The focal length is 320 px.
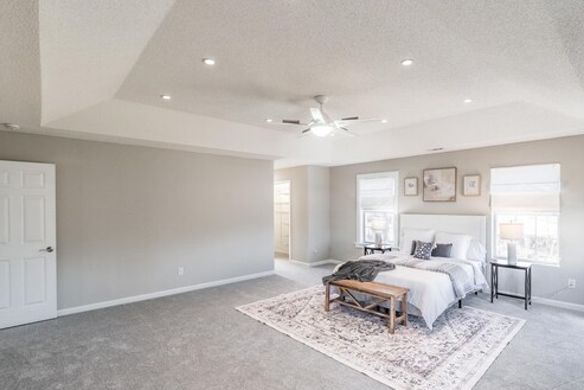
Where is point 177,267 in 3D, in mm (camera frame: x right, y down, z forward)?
(-1872, 1201, 5404)

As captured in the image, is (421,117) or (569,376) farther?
(421,117)

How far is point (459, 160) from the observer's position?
540 centimetres

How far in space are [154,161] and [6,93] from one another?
243 centimetres

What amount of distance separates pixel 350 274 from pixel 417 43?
2896mm

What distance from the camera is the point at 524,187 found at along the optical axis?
457 cm

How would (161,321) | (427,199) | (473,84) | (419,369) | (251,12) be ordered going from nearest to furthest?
1. (251,12)
2. (419,369)
3. (473,84)
4. (161,321)
5. (427,199)

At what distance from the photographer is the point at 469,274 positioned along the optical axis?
4301mm

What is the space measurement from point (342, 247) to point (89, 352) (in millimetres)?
5282

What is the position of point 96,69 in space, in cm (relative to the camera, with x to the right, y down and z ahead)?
(-157, -101, 276)

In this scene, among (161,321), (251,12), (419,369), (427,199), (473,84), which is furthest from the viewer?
(427,199)

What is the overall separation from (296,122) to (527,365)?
11.0ft

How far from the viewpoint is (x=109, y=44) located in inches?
91.8

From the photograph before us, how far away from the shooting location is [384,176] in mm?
6582

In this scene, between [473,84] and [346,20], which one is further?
[473,84]

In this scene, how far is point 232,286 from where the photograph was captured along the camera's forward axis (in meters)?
5.71

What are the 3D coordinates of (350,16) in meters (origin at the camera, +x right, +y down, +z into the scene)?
(0.40, -1.22, 2.19)

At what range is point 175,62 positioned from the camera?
10.0 ft

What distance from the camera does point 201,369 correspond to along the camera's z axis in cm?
289

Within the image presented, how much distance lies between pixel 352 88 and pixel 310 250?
452cm

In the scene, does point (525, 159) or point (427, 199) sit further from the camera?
point (427, 199)

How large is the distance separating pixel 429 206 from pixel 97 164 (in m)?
5.45

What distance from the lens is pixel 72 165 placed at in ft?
15.0
